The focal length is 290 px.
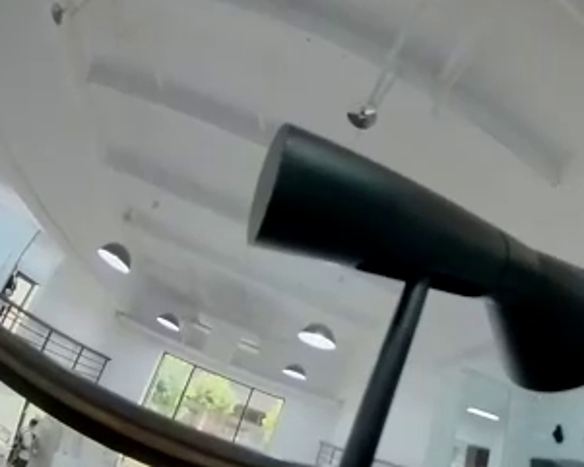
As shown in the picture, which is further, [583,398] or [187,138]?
[187,138]

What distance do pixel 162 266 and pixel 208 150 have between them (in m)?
2.94

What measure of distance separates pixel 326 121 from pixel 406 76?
1028mm

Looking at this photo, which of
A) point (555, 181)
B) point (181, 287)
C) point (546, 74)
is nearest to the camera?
point (546, 74)

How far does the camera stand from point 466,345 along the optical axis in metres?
2.43

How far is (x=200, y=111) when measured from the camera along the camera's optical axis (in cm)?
375.7

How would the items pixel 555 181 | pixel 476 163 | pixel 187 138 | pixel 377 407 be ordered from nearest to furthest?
pixel 377 407 < pixel 555 181 < pixel 476 163 < pixel 187 138

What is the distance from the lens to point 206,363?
624.4 cm

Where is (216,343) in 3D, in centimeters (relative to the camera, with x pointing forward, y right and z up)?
(637.4, -174.4, -227.6)

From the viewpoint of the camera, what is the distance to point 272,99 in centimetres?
329.9

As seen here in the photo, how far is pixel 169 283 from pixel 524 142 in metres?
6.67

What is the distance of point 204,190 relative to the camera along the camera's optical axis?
4.80 m

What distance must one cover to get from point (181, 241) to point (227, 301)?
1.59 meters

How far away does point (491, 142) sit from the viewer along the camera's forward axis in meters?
2.21

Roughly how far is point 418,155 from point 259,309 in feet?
14.91

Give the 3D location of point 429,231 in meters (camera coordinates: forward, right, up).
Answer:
(0.113, 0.055, 0.003)

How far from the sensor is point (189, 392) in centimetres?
589.0

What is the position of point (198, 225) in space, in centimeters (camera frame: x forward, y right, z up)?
(517.8, -151.7, 15.5)

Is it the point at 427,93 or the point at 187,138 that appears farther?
the point at 187,138

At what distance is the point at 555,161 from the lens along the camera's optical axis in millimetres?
2031

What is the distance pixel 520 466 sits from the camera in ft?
7.08

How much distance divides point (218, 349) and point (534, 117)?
668.3 centimetres

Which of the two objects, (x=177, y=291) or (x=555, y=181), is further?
(x=177, y=291)
